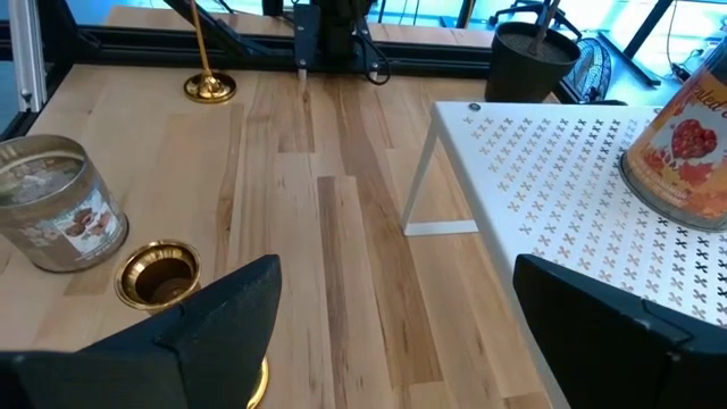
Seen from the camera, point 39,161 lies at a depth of 0.293 m.
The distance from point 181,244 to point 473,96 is 0.517 m.
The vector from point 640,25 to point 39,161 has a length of 3.672 m.
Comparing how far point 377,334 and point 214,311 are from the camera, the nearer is point 214,311.
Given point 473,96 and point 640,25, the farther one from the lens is point 640,25.
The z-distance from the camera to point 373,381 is 0.287 m.
